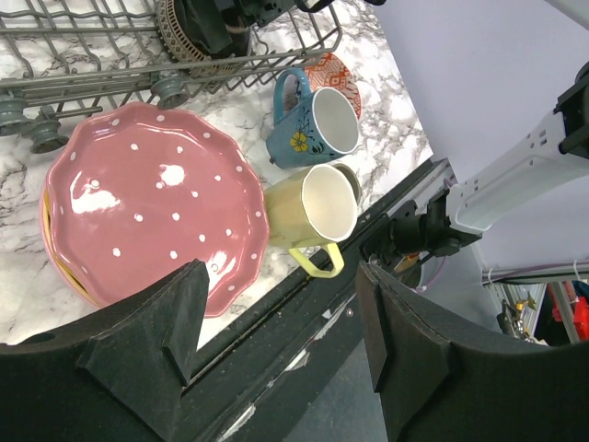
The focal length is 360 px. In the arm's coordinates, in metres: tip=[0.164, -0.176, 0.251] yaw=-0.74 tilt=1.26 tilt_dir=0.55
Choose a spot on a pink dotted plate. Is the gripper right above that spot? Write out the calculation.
Pink dotted plate: pixel (154, 192)
Where the gripper would land: (115, 302)
Gap right in the image: about 0.006 m
Gap up in the image: about 0.092 m
Image right, in the arm's axes = (cos(yaw), sin(yaw)) = (cos(-0.74), sin(-0.74)) = (0.738, -0.674)
Image up, in the arm's axes = (-sin(yaw), cos(yaw)) = (0.674, 0.738)
Move = gap right * image right + gap up * image up = 0.006 * (0.738, -0.674) + 0.092 * (0.674, 0.738) = (0.066, 0.064) m
New position = tip + move = (0.164, -0.176) + (0.066, 0.064) = (0.230, -0.112) m
Distance to move = sqrt(0.066^2 + 0.064^2) = 0.092 m
Lined up (within 0.02 m)? 0.092 >= 0.02, so no
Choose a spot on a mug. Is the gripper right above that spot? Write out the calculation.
Mug: pixel (317, 204)
Where the gripper would land: (115, 302)
Gap right in the image: about 0.168 m
Gap up in the image: about 0.107 m
Image right, in the arm's axes = (cos(yaw), sin(yaw)) = (cos(-0.74), sin(-0.74)) = (0.738, -0.674)
Image up, in the arm's axes = (-sin(yaw), cos(yaw)) = (0.674, 0.738)
Move = gap right * image right + gap up * image up = 0.168 * (0.738, -0.674) + 0.107 * (0.674, 0.738) = (0.196, -0.034) m
New position = tip + move = (0.164, -0.176) + (0.196, -0.034) = (0.360, -0.210) m
Distance to move = sqrt(0.196^2 + (-0.034)^2) = 0.199 m
Lined up (within 0.02 m)? 0.199 >= 0.02, so no
